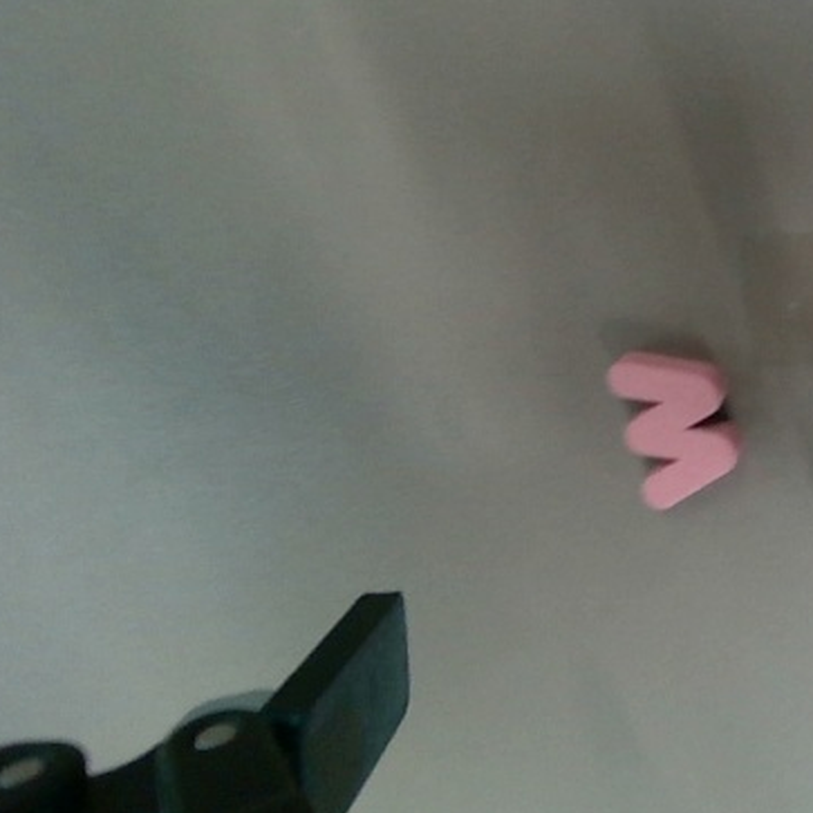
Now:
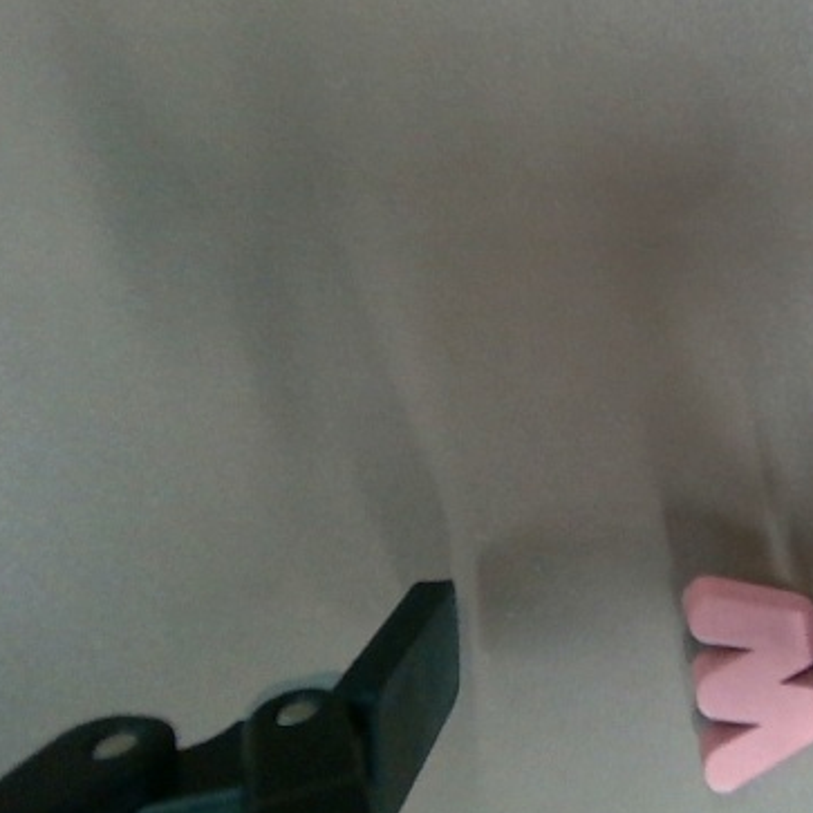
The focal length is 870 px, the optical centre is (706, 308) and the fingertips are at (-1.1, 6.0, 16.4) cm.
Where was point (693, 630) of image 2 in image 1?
[614, 390]
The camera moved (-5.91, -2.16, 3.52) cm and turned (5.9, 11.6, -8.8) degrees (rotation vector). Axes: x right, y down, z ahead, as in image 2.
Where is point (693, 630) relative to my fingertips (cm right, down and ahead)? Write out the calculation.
In image 1: (614, 390)
Lens distortion: small
Without the rotation = (614, 390) rotated by (-5.9, -11.6, 8.8) degrees = (408, 457)
Parallax in x = 408 − 693 = -285 px
Pixels from centre = 408 − 706 = -298 px
Depth = (focal length × move right − pixels from centre × move ahead) / parallax = (870 × (-5.91) − (-298) × 3.52) / (-285) = (-5141.7 − (-1048.96)) / (-285) = -4092.74 / (-285) = 14.4 cm
Right of the camera = (x − centre x) × depth / focal length = (693 − 706) × 14.4 / 870 = -0.2 cm
Down from the camera = (y − centre y) × depth / focal length = (630 − 308) × 14.4 / 870 = 5.3 cm
Offset = (right, down, depth) − fingertips = (-0.2, 5.3, 14.4) − (-1.1, 6.0, 16.4) = (0.9, -0.7, -2.0) cm
If I closed now, would that point be between the fingertips? yes
